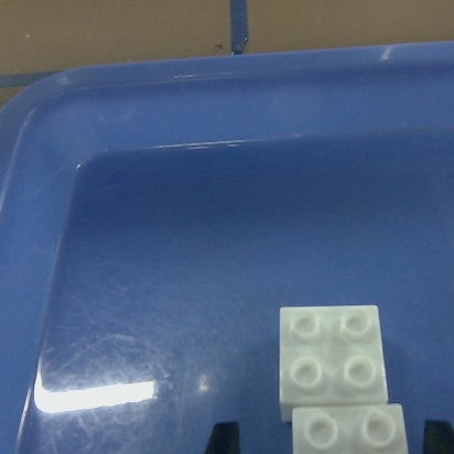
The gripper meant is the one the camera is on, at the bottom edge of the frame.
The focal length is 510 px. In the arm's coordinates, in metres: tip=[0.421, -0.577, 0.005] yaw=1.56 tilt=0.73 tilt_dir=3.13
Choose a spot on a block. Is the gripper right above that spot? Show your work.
Block: pixel (350, 449)
Spot straight below the gripper: (330, 449)
Offset right in the picture ≈ 0.004 m
Offset up in the picture ≈ -0.006 m
Picture right, in the arm's axes = (cos(yaw), sin(yaw)) = (cos(1.56), sin(1.56)) = (0.011, 1.000)
Picture up, in the arm's axes = (-sin(yaw), cos(yaw)) = (-1.000, 0.011)
Move = offset right · picture right + offset up · picture up = 0.004 · (0.011, 1.000) + (-0.006) · (-1.000, 0.011) = (0.006, 0.004) m
Target = tip + move = (0.421, -0.577) + (0.006, 0.004) = (0.427, -0.573) m
Distance to move = √(0.006² + 0.004²) = 0.007 m
Lined up (within 0.02 m)? 0.007 < 0.02, so yes
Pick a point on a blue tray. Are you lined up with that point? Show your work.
Blue tray: pixel (453, 186)
Spot straight below the gripper: (330, 449)
Offset right in the picture ≈ 0.059 m
Offset up in the picture ≈ 0.107 m
Picture right, in the arm's axes = (cos(yaw), sin(yaw)) = (cos(1.56), sin(1.56)) = (0.011, 1.000)
Picture up, in the arm's axes = (-sin(yaw), cos(yaw)) = (-1.000, 0.011)
Move = offset right · picture right + offset up · picture up = 0.059 · (0.011, 1.000) + 0.107 · (-1.000, 0.011) = (-0.106, 0.060) m
Target = tip + move = (0.421, -0.577) + (-0.106, 0.060) = (0.315, -0.517) m
Distance to move = √((-0.106)² + 0.060²) = 0.122 m
Lined up (within 0.02 m)? 0.122 ≥ 0.02, so no
